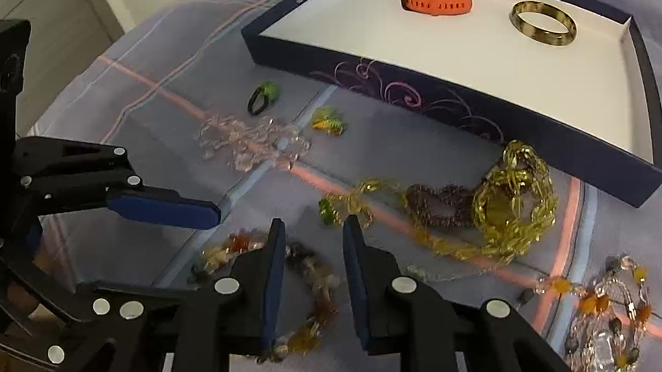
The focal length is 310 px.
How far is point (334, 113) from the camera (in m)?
0.19
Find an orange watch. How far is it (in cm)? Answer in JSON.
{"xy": [446, 3], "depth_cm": 22.1}
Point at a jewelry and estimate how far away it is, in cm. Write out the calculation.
Position in the image: (268, 91)
Edges: (248, 112), (276, 84)
Apparent span = √((276 − 248)² + (112 − 84)²) = 40 px
Actual span ≈ 2.7 cm
Depth = focal length × actual span / apparent span = 310 × 2.7 / 40 = 20.9 cm
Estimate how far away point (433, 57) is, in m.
0.20
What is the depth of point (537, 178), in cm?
12.1
